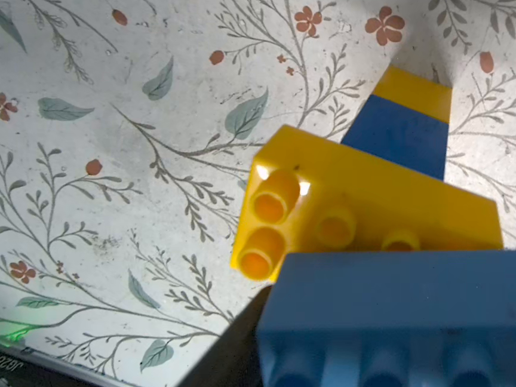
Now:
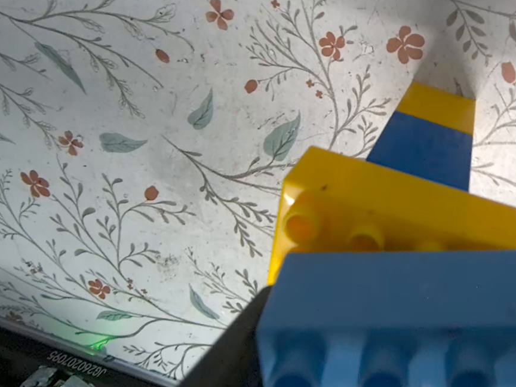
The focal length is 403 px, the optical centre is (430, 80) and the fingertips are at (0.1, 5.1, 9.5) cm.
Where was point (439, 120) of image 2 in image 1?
[416, 107]
